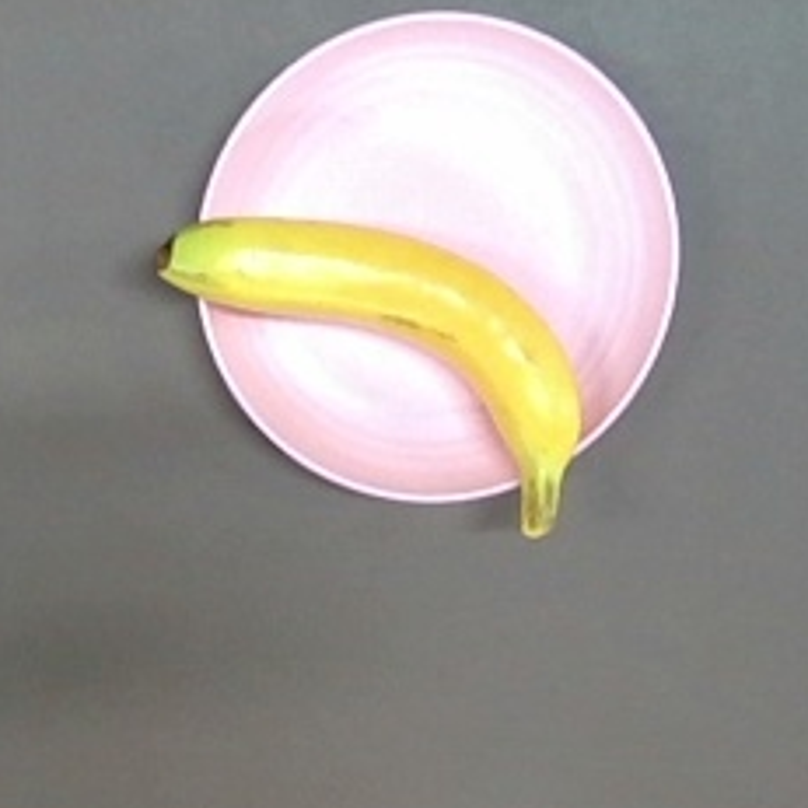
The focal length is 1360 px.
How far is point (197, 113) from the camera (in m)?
0.56
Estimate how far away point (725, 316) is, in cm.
58.4
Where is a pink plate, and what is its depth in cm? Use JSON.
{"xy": [459, 131], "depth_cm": 56.1}
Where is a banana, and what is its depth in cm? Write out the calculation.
Pixel: (274, 264)
Endpoints: (245, 217), (574, 449)
Size in pixels = sqrt((574 - 245)^2 + (449 - 217)^2) = 403 px
True size: about 16.2 cm
Distance = focal length * true size / size in pixels = 1360 * 16.2 / 403 = 54.7 cm
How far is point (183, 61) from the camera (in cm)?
56.0
